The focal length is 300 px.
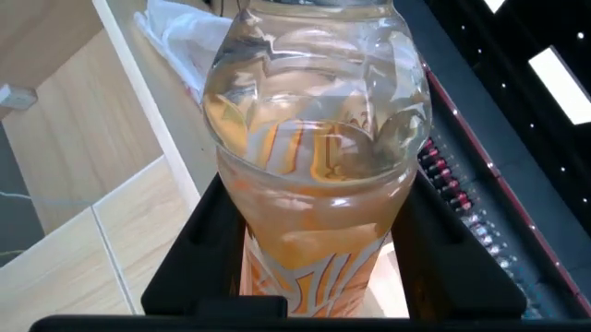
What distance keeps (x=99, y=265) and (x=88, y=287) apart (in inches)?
1.39

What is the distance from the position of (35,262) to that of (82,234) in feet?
0.353

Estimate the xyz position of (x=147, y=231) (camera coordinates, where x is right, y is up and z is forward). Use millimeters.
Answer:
(-156, -70, 326)

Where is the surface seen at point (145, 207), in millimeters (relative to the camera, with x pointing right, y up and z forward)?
(-159, -44, 326)

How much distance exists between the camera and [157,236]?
32.1 cm

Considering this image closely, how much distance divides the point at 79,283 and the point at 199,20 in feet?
1.424

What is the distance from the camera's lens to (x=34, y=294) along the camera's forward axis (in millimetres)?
407

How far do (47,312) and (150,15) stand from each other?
423 mm

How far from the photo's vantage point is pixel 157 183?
0.318 m

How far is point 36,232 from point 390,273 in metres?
1.161

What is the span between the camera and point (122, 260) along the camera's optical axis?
341 millimetres

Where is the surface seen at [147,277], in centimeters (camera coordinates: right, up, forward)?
(-15.9, -12.0, 33.1)

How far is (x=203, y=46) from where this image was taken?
22.52 inches

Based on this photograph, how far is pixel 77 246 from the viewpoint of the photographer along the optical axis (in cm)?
37.2

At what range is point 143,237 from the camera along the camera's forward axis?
32.8 centimetres

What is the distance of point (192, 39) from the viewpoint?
1.793 ft

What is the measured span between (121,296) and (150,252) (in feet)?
0.235

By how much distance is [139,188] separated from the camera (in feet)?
1.081
